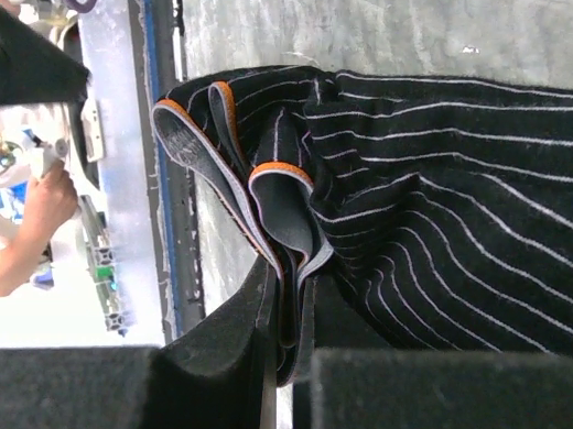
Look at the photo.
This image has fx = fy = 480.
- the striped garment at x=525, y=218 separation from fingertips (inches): 3
